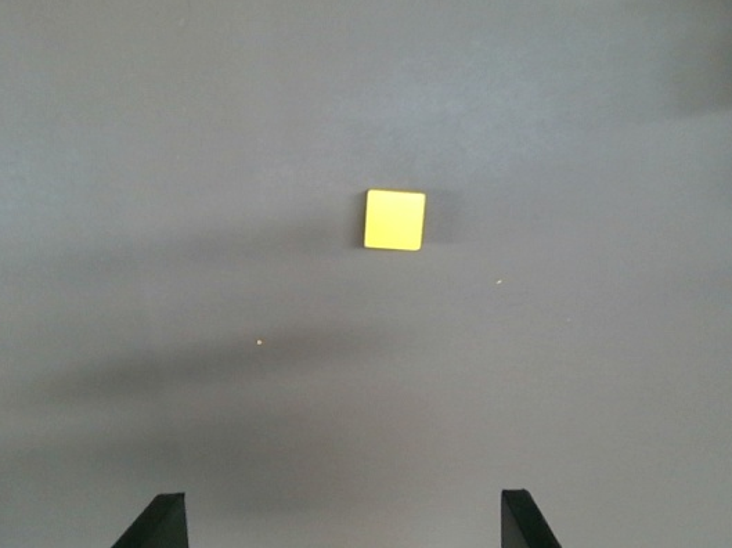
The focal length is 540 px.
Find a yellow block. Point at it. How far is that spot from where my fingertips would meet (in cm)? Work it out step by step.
Where the fingertips would meet: at (344, 501), depth ≈ 16.4 cm
Yellow block: at (393, 220), depth ≈ 46.5 cm
Ahead = object depth - fingertip depth = 46.5 - 16.4 = 30.1 cm
Right of the fingertips ≈ 2.3 cm
Down from the fingertips ≈ -13.4 cm
Straight-line distance = √(ahead² + right² + down²) = √(30.1² + 2.3² + (-13.4)²) = 33.0 cm
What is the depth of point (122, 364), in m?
0.55
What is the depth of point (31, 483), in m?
0.58
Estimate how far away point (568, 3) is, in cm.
46.2
